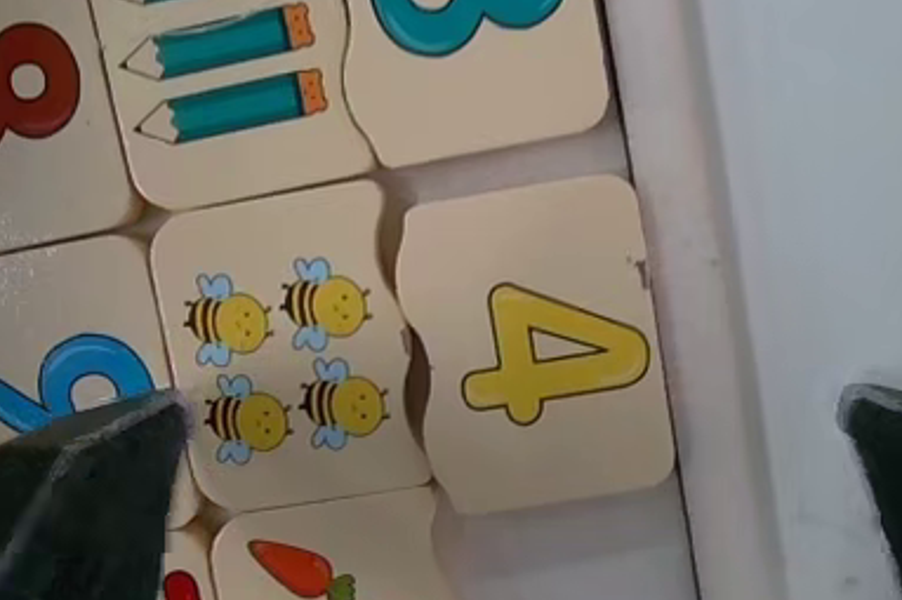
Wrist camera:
1. Estimate the tile located at 526,281's real width, not how big it looks in the image.
0.026 metres
2. Compute the depth of the tile located at 526,281 in camera coordinates.
0.107 metres
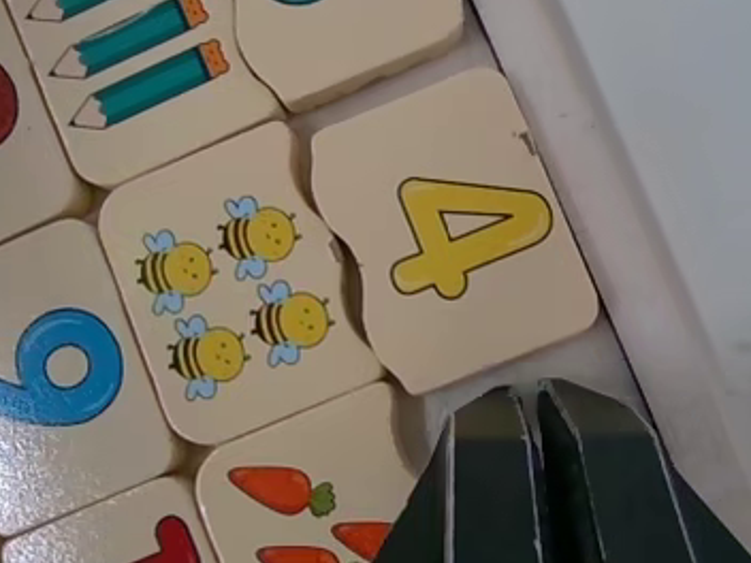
3. Compute the depth of the tile located at 432,182 in camera coordinates.
0.107 metres
